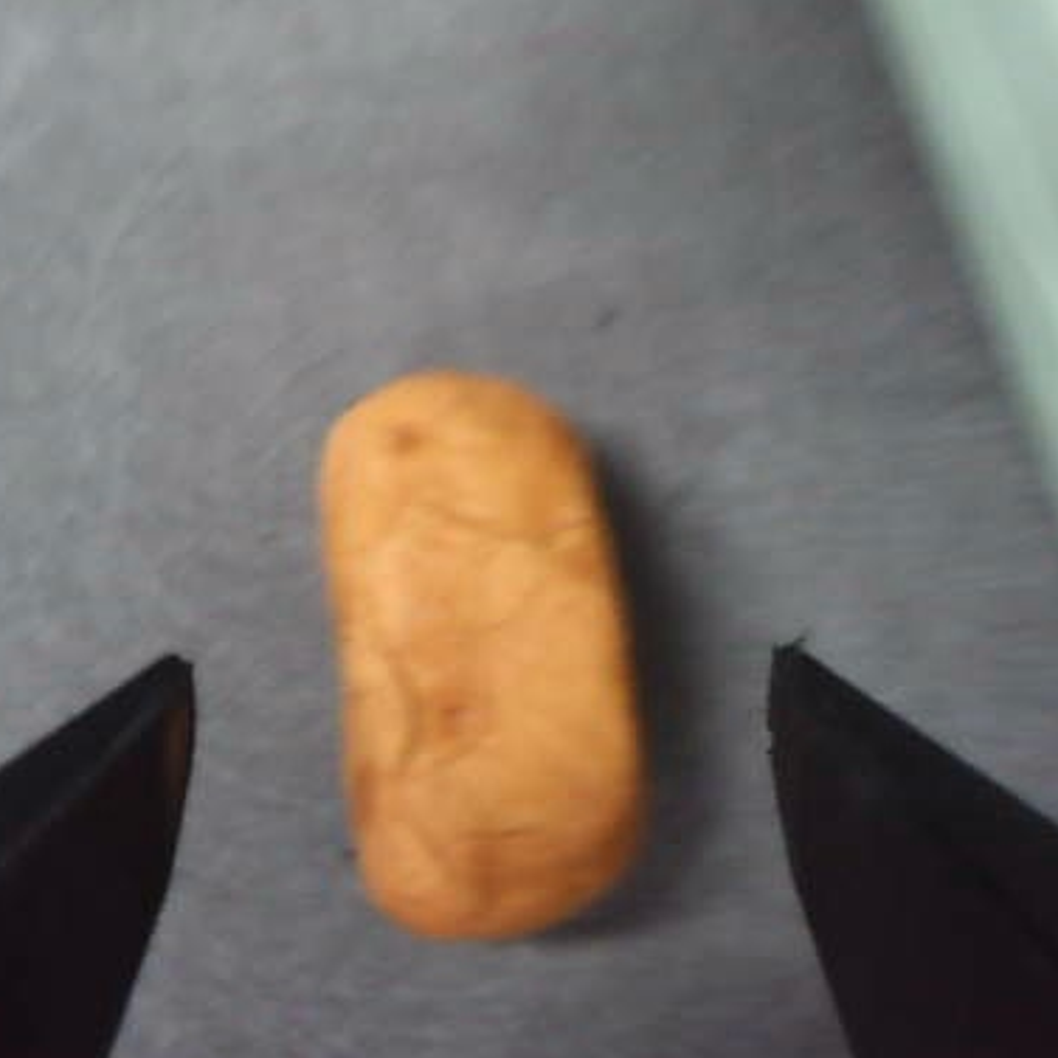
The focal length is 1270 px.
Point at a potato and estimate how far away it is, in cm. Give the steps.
Position in the image: (485, 640)
Endpoints: (459, 375), (508, 936)
Size in the image = sqrt((508 - 459)^2 + (936 - 375)^2) = 563 px
Real size: about 9.0 cm
Distance from the camera = focal length * real size / size in the image = 1270 * 9.0 / 563 = 20.3 cm
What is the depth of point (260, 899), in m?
0.23
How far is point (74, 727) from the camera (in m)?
0.10
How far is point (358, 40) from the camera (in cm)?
28.1
